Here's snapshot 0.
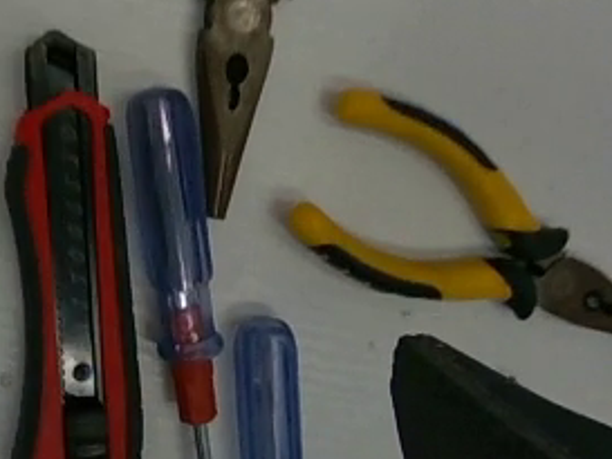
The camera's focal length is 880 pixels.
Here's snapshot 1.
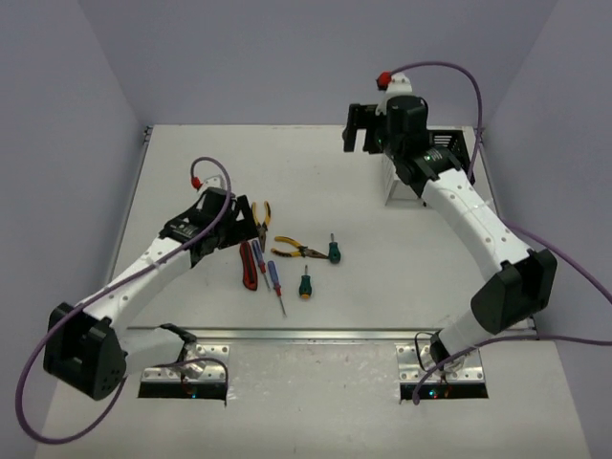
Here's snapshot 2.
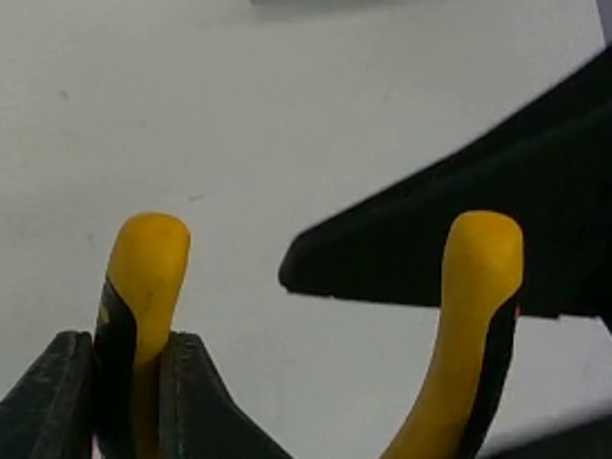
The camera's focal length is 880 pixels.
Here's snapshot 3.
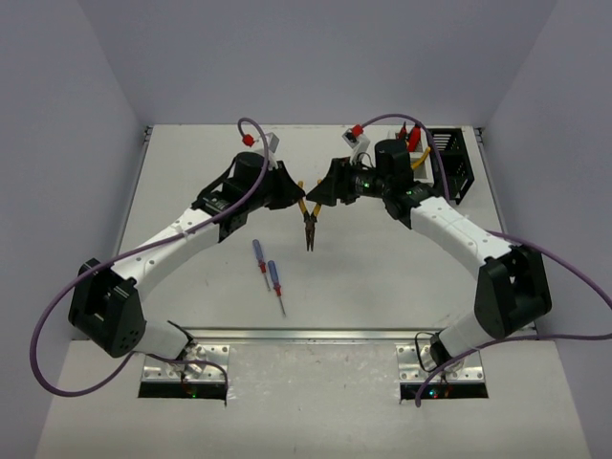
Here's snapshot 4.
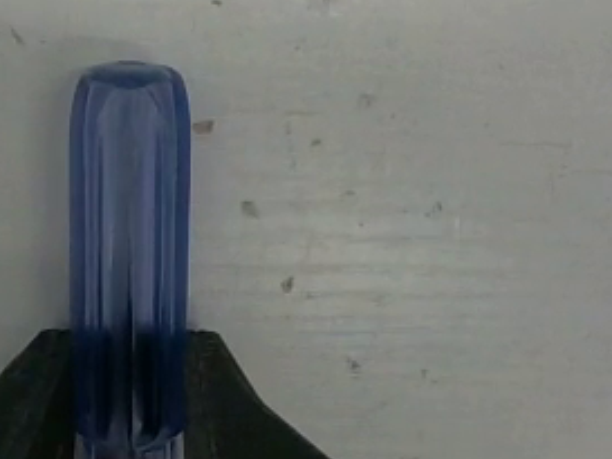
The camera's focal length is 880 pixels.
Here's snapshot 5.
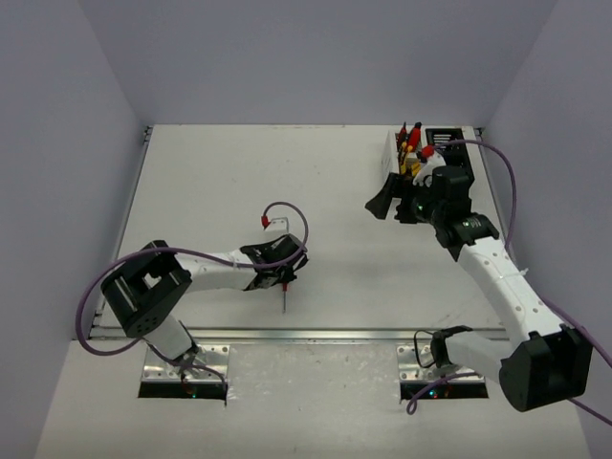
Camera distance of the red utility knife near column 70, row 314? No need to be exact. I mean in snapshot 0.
Approximately 240 mm.
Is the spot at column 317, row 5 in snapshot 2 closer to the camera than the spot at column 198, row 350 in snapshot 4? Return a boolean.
False
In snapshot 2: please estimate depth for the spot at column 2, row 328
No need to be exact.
Approximately 342 mm.
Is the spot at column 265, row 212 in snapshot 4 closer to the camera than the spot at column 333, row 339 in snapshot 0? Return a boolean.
True
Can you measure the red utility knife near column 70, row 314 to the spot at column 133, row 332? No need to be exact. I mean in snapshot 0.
Approximately 21 mm.
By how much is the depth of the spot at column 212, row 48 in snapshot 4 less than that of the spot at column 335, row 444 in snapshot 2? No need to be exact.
322 mm.
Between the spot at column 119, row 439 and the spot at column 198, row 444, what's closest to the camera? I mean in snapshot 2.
The spot at column 198, row 444.
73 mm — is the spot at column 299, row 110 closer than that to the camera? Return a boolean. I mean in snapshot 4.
False
